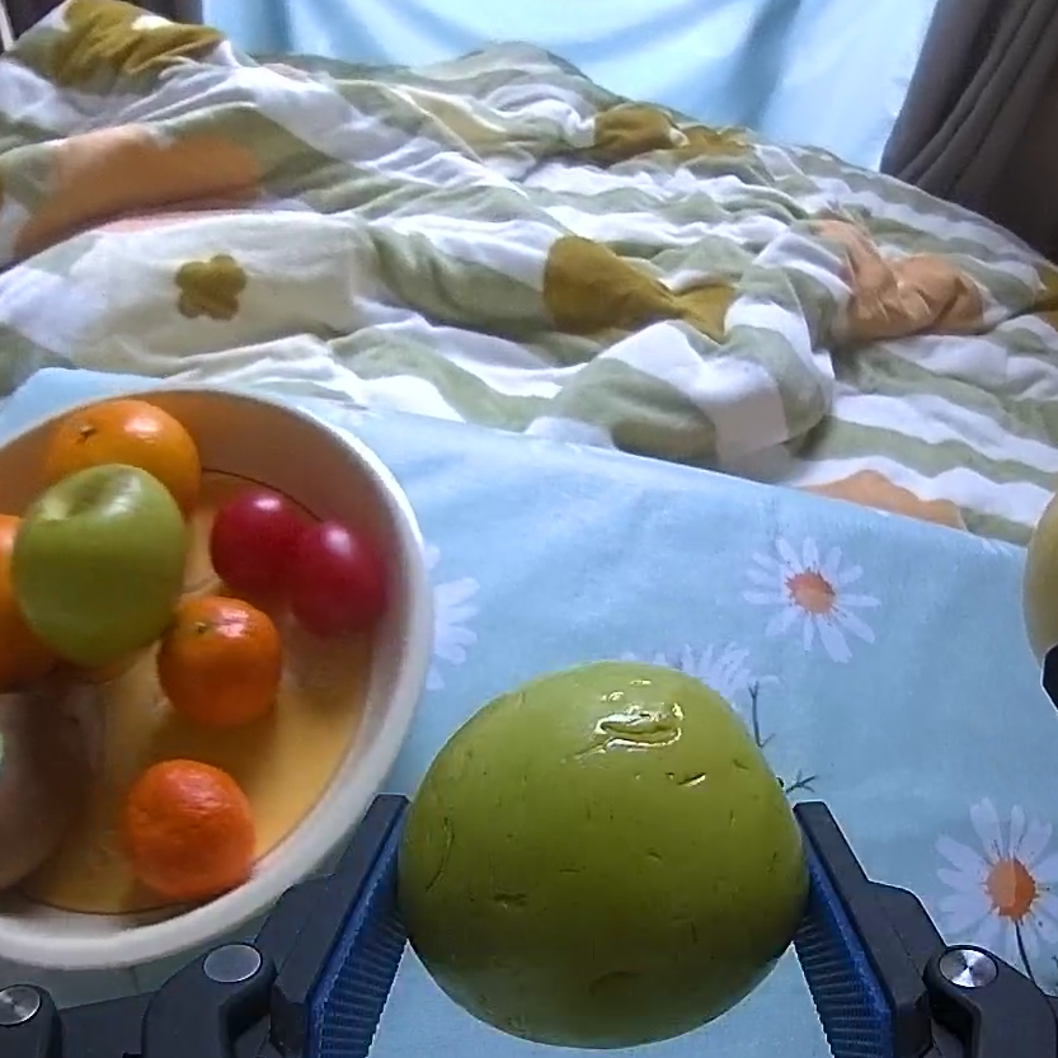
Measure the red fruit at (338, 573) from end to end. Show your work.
Real span ~ 3.3 cm
Edge pixels: (338, 522), (338, 634)
Span in the image = 634 - 522 = 112 px
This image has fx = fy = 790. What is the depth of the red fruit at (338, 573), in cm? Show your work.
Distance from the camera = focal length * real span / span in the image = 790 * 3.3 / 112 = 23.3 cm
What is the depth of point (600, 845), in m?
0.08
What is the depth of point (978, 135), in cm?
102.9
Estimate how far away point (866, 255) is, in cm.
75.6
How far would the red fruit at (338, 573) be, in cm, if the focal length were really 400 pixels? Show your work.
Distance from the camera = focal length * real span / span in the image = 400 * 3.3 / 112 = 11.8 cm
